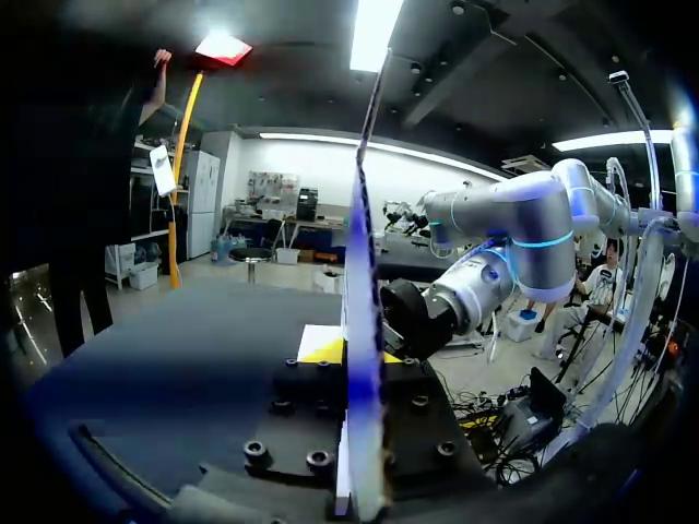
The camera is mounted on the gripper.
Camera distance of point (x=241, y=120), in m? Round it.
3.94 m.

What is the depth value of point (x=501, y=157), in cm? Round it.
451 cm.

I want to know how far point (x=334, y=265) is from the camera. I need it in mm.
4325 mm.

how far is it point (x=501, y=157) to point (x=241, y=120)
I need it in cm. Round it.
618 cm.

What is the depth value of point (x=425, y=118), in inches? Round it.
159 in.

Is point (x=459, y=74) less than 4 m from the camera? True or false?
True.

